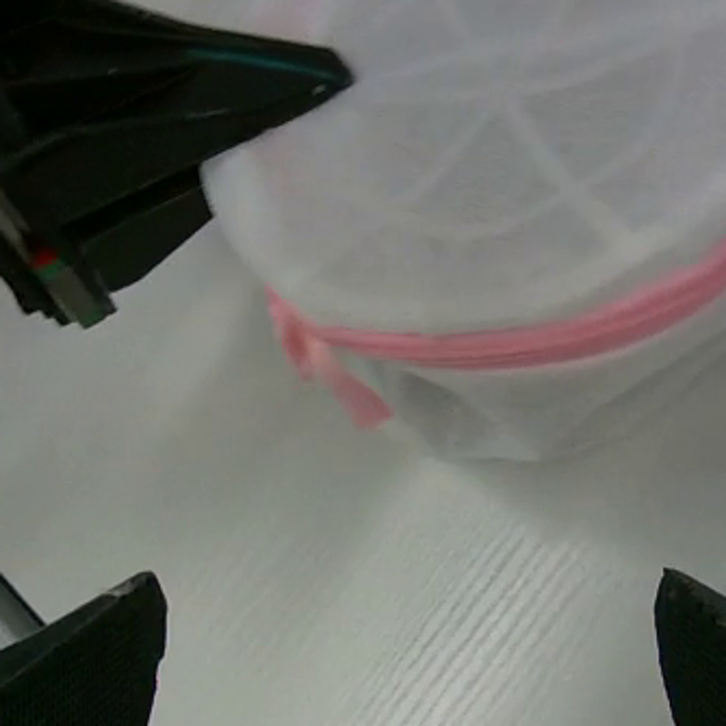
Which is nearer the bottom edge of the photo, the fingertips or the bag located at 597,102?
the fingertips
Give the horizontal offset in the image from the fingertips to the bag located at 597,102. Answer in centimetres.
right by 4.2 centimetres
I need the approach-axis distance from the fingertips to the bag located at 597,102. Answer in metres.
0.099 metres
